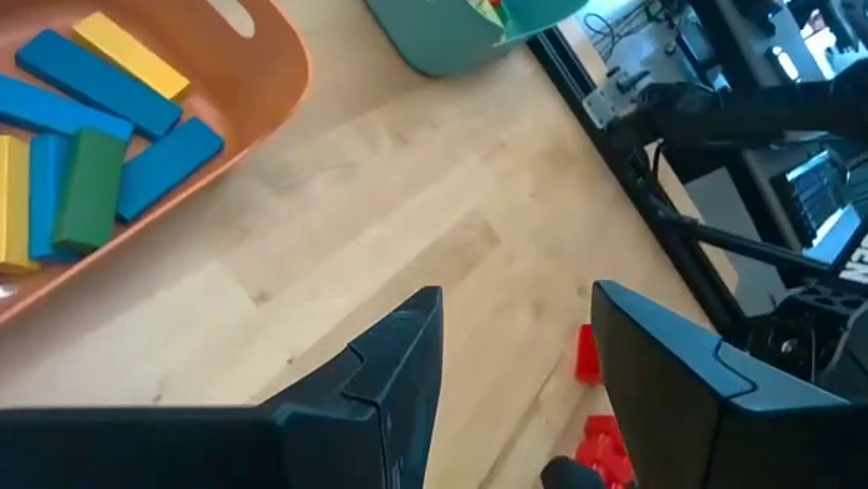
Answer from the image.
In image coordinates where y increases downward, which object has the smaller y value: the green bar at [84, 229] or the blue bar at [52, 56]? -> the blue bar
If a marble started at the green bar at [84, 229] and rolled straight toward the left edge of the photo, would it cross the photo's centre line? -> no
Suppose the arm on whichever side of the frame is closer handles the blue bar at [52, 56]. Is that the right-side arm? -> no
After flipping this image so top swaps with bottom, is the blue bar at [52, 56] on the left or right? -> left
